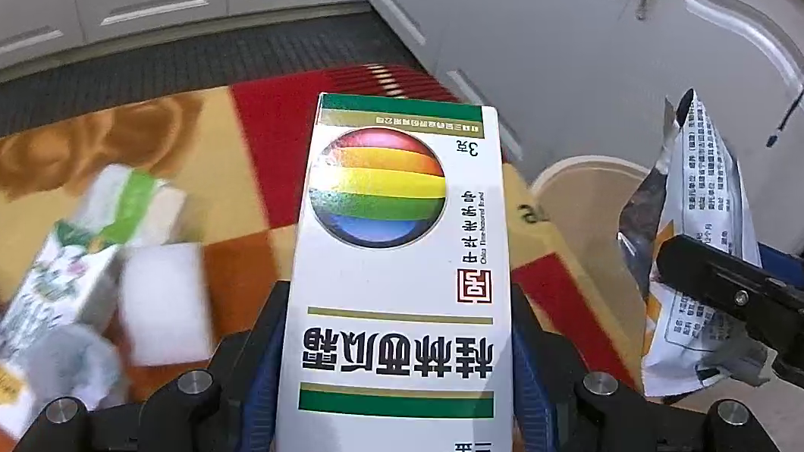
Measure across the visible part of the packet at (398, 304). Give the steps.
Physical size ≈ 5.0 cm
Edges: (289, 297), (510, 312)
Size in pixels = √((510 - 289)² + (312 - 297)²) = 222 px
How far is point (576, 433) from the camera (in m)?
0.069
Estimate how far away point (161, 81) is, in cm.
115.1
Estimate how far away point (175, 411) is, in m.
0.067
